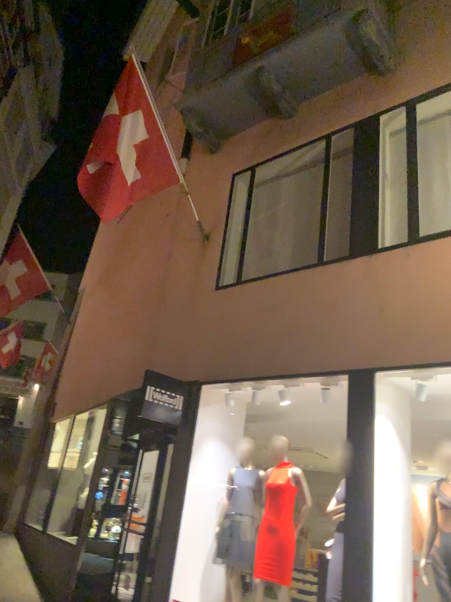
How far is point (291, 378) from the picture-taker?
15.0 ft

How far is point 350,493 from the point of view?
3.77m

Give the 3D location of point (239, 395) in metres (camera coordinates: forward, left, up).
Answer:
(4.97, -0.15, -1.00)

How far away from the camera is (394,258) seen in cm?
435

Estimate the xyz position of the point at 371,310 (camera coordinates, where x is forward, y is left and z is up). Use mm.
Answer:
(4270, -1251, -134)

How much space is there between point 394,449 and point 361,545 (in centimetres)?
82

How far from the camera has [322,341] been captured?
4477 mm

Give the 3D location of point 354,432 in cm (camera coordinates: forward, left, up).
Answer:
(397, -103, -109)

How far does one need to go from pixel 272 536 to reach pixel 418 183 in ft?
11.0

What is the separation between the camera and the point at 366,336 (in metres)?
4.22

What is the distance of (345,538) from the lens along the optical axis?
366 centimetres

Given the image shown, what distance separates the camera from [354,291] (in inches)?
175

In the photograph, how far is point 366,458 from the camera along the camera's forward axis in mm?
3855

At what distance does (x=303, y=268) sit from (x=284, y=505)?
221cm

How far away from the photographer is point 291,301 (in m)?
4.86
